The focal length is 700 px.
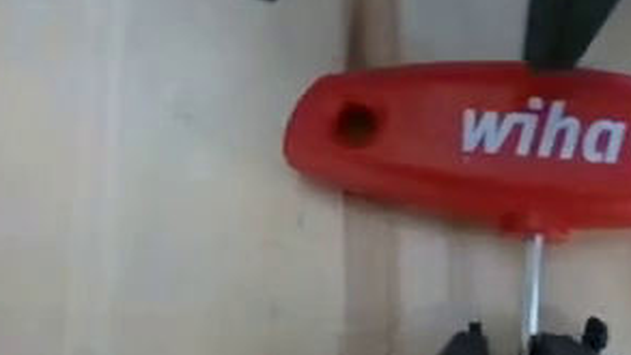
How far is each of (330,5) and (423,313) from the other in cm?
4.7

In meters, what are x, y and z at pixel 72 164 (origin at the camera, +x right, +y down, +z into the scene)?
(-0.033, -0.001, 0.105)

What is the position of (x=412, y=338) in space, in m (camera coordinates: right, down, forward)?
(0.013, 0.022, 0.092)

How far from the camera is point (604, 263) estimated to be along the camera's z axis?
0.298ft

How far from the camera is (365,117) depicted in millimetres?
96

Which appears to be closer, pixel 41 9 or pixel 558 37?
pixel 558 37

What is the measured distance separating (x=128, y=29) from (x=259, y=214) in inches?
1.31

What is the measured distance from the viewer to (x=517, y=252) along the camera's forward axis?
9.3cm

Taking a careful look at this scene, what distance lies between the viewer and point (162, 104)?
4.14 inches

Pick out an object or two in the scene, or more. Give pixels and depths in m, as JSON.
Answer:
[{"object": "red T-handle key", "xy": [541, 149], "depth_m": 0.089}]

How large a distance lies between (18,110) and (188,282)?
1.35 inches

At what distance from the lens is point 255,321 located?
3.79 inches

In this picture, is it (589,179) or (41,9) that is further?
(41,9)

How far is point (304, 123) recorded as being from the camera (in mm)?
96

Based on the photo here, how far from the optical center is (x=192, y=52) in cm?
10.7

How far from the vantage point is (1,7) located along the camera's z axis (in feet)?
0.366
